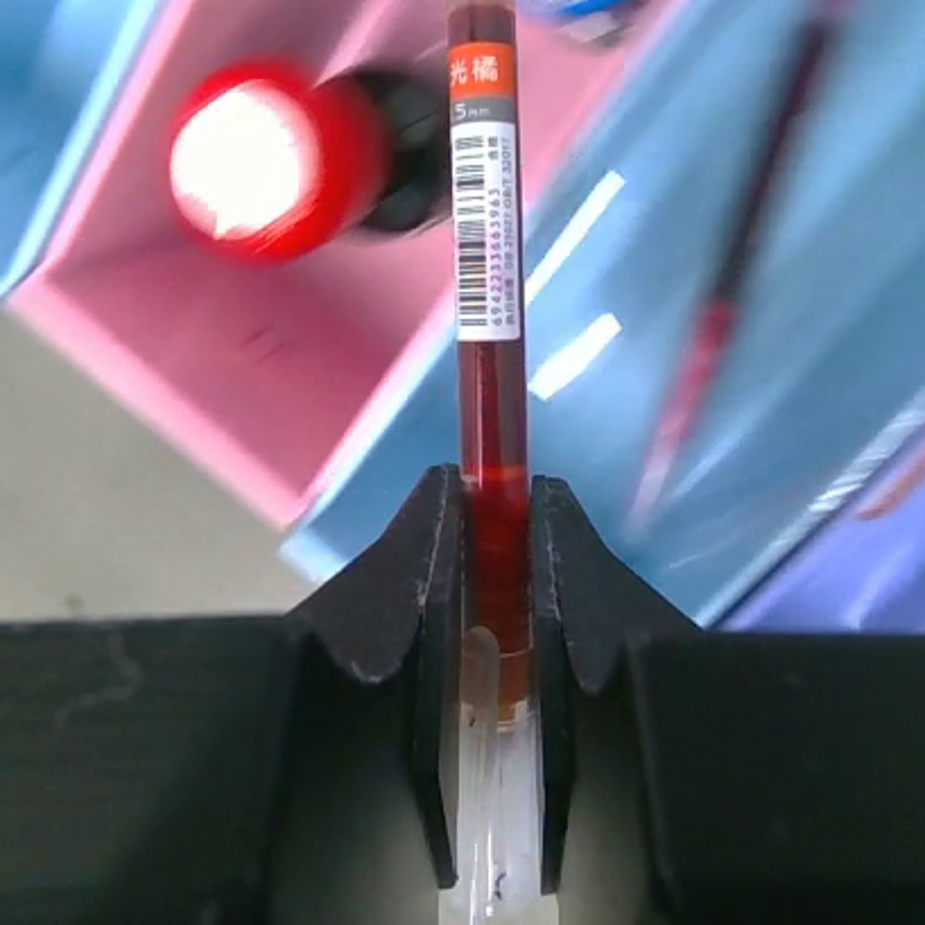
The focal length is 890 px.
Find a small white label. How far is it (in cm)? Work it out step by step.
Pixel: (482, 145)
Edges: (483, 123), (489, 340)
Size in pixels = √((489 - 483)² + (340 - 123)²) = 217 px
True size ≈ 3.0 cm
Distance from the camera = focal length · true size / size in pixels = 890 · 3.0 / 217 = 12.3 cm
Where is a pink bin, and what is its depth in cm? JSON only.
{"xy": [272, 369], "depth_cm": 20.6}
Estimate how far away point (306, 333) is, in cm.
22.6
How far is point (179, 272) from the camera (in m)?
0.21
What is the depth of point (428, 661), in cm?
7.6
